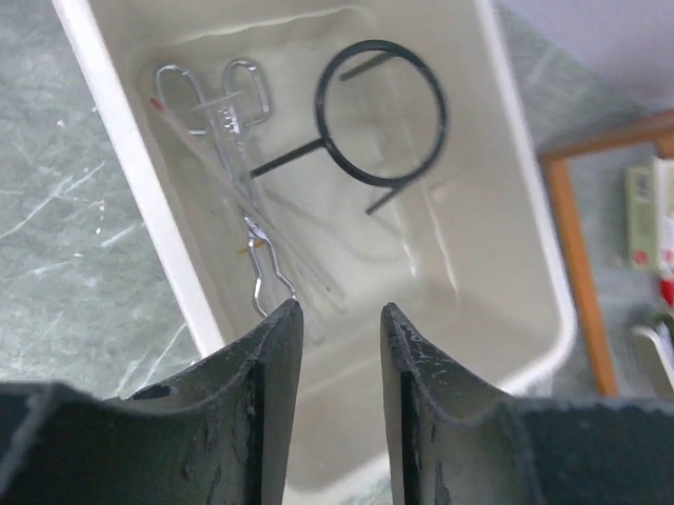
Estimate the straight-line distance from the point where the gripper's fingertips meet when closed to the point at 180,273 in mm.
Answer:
88

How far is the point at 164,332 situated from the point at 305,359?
4.32 inches

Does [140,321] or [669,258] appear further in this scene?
[669,258]

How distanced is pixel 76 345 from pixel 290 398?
0.837ft

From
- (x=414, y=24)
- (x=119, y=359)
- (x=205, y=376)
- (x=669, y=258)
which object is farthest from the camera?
(x=669, y=258)

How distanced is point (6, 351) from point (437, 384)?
328mm

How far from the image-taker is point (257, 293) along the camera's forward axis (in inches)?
13.69

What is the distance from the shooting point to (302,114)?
0.37m

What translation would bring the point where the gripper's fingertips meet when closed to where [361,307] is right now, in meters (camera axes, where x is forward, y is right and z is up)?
(0.238, 0.020, -0.029)

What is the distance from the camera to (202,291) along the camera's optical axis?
206mm

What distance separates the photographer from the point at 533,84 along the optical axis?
0.45m

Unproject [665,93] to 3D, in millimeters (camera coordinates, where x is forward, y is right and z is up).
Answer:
(469, 354, 172)

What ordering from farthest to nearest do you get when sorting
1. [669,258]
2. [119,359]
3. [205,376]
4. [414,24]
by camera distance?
[669,258] → [119,359] → [414,24] → [205,376]

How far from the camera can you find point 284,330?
0.385 ft

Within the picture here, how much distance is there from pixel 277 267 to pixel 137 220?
10.5 cm

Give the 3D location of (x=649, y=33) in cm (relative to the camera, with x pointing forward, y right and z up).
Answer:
(40.7, 29.2, 20.5)

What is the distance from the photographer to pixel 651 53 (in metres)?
0.43

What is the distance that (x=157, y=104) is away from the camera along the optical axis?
29.4 centimetres

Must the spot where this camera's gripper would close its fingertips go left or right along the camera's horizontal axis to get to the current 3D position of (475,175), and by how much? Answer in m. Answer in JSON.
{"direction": "right", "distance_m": 0.093}

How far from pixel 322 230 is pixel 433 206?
0.09 meters

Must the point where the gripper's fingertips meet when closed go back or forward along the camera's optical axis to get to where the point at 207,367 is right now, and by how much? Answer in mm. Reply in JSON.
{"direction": "back", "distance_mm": 58}

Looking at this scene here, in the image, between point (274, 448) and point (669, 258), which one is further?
point (669, 258)

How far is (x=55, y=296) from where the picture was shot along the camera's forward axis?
314mm

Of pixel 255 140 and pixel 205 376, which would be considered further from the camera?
pixel 255 140

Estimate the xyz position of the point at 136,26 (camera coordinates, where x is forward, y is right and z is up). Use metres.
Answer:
(0.263, -0.114, 0.128)

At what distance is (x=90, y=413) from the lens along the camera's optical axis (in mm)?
41

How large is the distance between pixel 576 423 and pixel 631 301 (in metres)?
0.57
